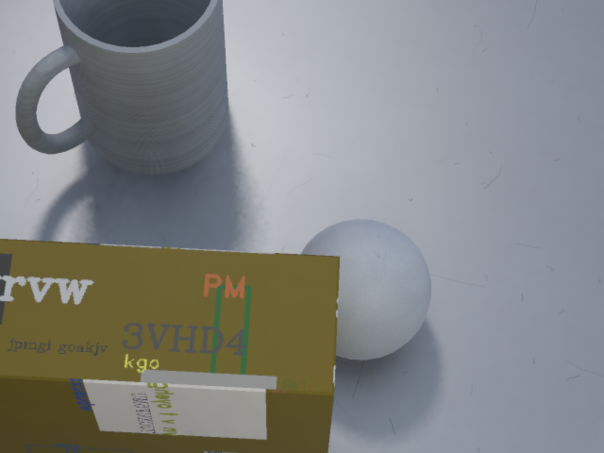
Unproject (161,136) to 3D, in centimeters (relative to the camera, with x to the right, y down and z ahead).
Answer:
(-6.9, -4.5, 70.6)

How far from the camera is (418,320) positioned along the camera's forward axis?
66.1cm

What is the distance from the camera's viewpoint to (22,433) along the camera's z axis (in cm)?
52.8

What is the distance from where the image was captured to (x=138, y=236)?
0.724m

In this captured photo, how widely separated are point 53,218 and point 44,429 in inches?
8.72

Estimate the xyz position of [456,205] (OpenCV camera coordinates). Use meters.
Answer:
(0.079, -0.011, 0.735)

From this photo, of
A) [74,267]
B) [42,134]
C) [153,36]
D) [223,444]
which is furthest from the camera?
[153,36]

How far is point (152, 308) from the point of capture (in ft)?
1.596

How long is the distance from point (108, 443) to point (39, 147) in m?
0.207

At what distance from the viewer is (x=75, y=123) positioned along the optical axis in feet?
2.470

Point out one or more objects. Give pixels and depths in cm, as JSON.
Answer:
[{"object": "mug", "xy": [136, 87], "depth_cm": 66.3}]

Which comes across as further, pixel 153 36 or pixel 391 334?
pixel 153 36

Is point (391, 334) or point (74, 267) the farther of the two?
point (391, 334)

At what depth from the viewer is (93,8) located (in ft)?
2.345

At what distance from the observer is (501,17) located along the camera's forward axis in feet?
2.582

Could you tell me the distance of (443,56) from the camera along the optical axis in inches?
30.52

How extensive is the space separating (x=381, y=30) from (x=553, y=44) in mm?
94

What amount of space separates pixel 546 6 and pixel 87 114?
264mm
